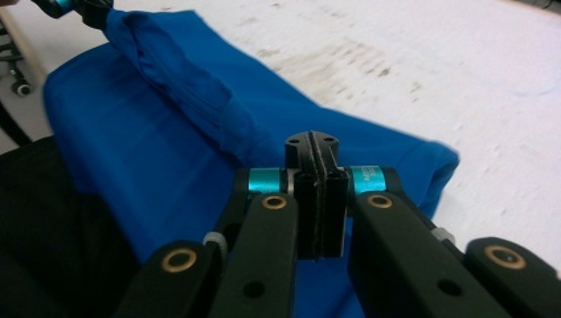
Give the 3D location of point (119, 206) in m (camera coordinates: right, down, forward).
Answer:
(-0.101, 0.030, 0.181)

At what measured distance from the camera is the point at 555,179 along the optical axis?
195 mm

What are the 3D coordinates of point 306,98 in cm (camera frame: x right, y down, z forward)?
(2.2, -5.0, 24.1)

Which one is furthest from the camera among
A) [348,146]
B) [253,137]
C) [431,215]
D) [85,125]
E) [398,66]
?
[398,66]

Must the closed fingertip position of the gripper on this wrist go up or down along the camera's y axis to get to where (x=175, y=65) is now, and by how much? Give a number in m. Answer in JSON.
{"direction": "up", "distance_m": 0.069}

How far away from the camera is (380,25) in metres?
0.33

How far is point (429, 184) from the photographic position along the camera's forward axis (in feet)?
0.58

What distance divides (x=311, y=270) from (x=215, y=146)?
102 mm

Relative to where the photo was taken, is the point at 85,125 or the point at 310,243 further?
the point at 85,125

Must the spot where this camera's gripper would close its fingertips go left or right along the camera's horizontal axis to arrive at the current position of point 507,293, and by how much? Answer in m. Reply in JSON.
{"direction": "right", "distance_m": 0.032}

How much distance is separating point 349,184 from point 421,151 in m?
0.12

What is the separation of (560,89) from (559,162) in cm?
10.1

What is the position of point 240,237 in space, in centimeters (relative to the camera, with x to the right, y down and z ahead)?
(-0.8, 1.7, 6.0)

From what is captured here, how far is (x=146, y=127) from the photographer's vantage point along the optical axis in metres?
0.21

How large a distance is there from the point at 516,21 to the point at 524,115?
190 millimetres

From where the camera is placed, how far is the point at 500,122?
23.1 cm

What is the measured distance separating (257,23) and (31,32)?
244 millimetres

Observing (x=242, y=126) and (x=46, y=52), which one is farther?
(x=46, y=52)

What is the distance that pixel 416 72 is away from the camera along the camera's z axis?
0.900ft

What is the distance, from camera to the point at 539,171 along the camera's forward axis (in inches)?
7.87

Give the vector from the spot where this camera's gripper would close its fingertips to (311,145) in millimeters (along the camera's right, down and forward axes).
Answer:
(3, -12, -6)

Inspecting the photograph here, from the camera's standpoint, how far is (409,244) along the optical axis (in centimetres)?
5.8

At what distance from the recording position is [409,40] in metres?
0.31

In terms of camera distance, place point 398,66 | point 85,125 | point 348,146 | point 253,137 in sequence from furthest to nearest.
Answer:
1. point 398,66
2. point 85,125
3. point 348,146
4. point 253,137

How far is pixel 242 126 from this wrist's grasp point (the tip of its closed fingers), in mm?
55

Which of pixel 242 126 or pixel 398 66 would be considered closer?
pixel 242 126

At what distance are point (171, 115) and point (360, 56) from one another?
0.19 meters
